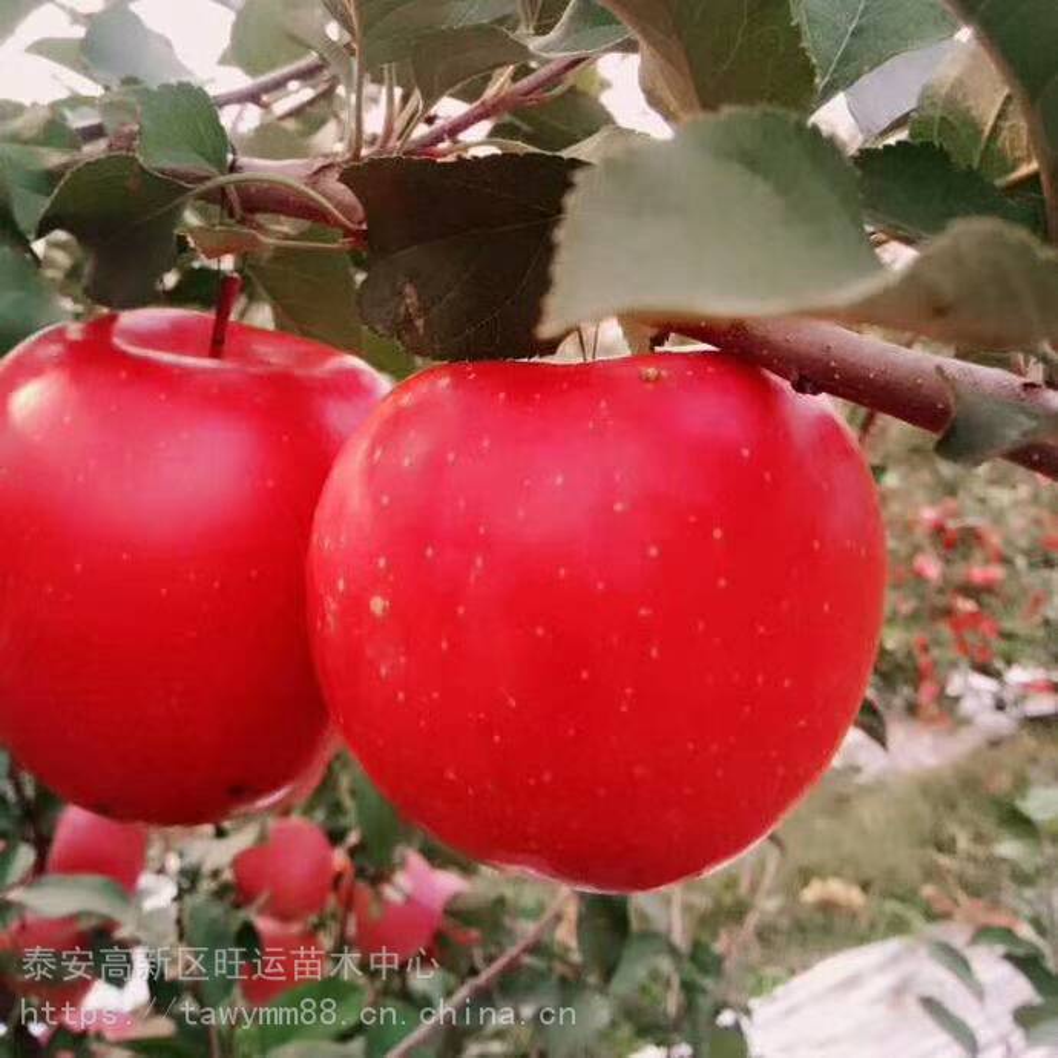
- Find the depth of the large red apple near (595,607).
(A) 41 cm
(B) 26 cm
- (B) 26 cm
- How wide must the gripper open to fit around the large red apple near (595,607)?
(A) 5 cm
(B) 8 cm
- (B) 8 cm
- depth from camera for the apple stem
(A) 54 cm
(B) 34 cm
- (B) 34 cm
